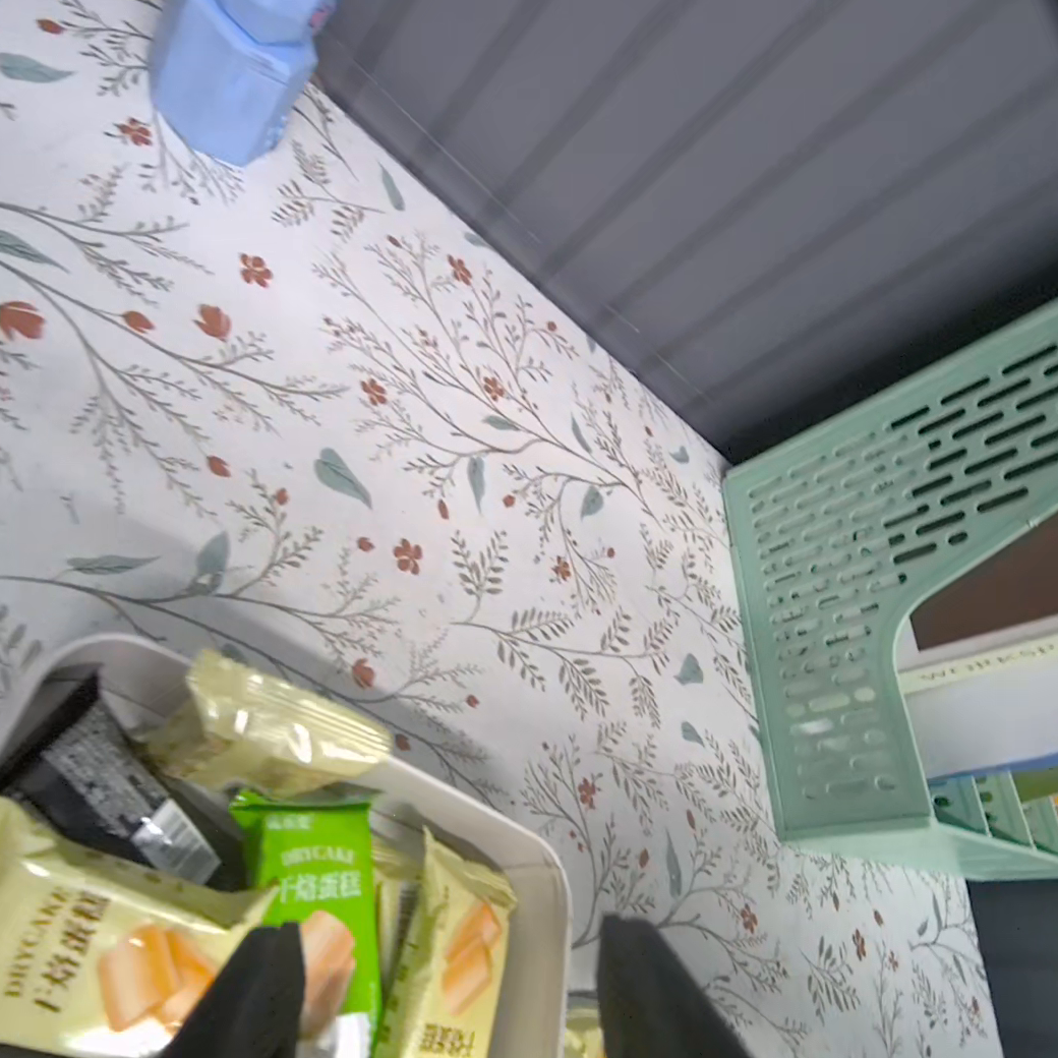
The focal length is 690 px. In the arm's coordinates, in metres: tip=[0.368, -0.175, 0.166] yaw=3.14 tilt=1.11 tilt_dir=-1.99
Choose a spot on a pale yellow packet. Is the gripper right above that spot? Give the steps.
Pale yellow packet: pixel (72, 947)
Where the gripper would land: (153, 956)
Error right in the picture: about -0.019 m
Error up in the picture: about 0.002 m
Picture right, in the arm's axes = (cos(yaw), sin(yaw)) = (cos(3.14), sin(3.14)) = (-1.000, 0.002)
Picture up, in the arm's axes = (-sin(yaw), cos(yaw)) = (-0.002, -1.000)
Move = error right * picture right + error up * picture up = -0.019 * (-1.000, 0.002) + 0.002 * (-0.002, -1.000) = (0.019, -0.002) m
New position = tip + move = (0.368, -0.175) + (0.019, -0.002) = (0.387, -0.177) m
Distance to move = sqrt(0.019^2 + (-0.002)^2) = 0.019 m
Lined up (within 0.02 m)? 0.019 < 0.02, so yes
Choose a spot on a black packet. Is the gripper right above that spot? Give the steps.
Black packet: pixel (79, 774)
Where the gripper would land: (153, 956)
Error right in the picture: about -0.024 m
Error up in the picture: about 0.042 m
Picture right, in the arm's axes = (cos(yaw), sin(yaw)) = (cos(3.14), sin(3.14)) = (-1.000, 0.002)
Picture up, in the arm's axes = (-sin(yaw), cos(yaw)) = (-0.002, -1.000)
Move = error right * picture right + error up * picture up = -0.024 * (-1.000, 0.002) + 0.042 * (-0.002, -1.000) = (0.024, -0.042) m
New position = tip + move = (0.368, -0.175) + (0.024, -0.042) = (0.392, -0.217) m
Distance to move = sqrt(0.024^2 + (-0.042)^2) = 0.048 m
Lined up (within 0.02 m)? 0.048 >= 0.02, so no
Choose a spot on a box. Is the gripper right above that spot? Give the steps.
Box: pixel (140, 672)
Where the gripper would land: (153, 956)
Error right in the picture: about -0.016 m
Error up in the picture: about 0.068 m
Picture right, in the arm's axes = (cos(yaw), sin(yaw)) = (cos(3.14), sin(3.14)) = (-1.000, 0.002)
Picture up, in the arm's axes = (-sin(yaw), cos(yaw)) = (-0.002, -1.000)
Move = error right * picture right + error up * picture up = -0.016 * (-1.000, 0.002) + 0.068 * (-0.002, -1.000) = (0.016, -0.068) m
New position = tip + move = (0.368, -0.175) + (0.016, -0.068) = (0.384, -0.243) m
Distance to move = sqrt(0.016^2 + (-0.068)^2) = 0.070 m
Lined up (within 0.02 m)? 0.070 >= 0.02, so no
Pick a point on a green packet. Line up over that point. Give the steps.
Green packet: pixel (310, 845)
Where the gripper would land: (153, 956)
Error right in the picture: about 0.048 m
Error up in the picture: about 0.030 m
Picture right, in the arm's axes = (cos(yaw), sin(yaw)) = (cos(3.14), sin(3.14)) = (-1.000, 0.002)
Picture up, in the arm's axes = (-sin(yaw), cos(yaw)) = (-0.002, -1.000)
Move = error right * picture right + error up * picture up = 0.048 * (-1.000, 0.002) + 0.030 * (-0.002, -1.000) = (-0.048, -0.030) m
New position = tip + move = (0.368, -0.175) + (-0.048, -0.030) = (0.320, -0.205) m
Distance to move = sqrt((-0.048)^2 + (-0.030)^2) = 0.057 m
Already lined up (within 0.02 m)? 0.057 >= 0.02, so no
